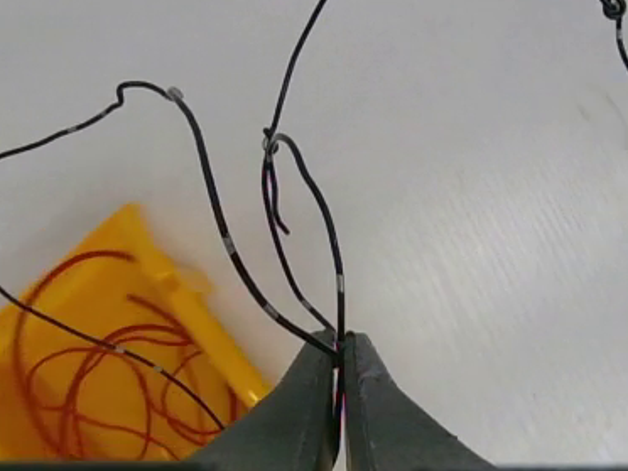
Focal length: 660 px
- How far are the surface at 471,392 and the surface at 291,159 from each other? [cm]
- 16.1 cm
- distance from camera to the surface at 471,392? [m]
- 0.353 m
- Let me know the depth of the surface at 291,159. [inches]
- 14.4 in
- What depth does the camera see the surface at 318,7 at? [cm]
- 36.9 cm
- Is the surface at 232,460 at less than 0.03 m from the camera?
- nope
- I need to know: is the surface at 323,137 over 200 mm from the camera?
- yep
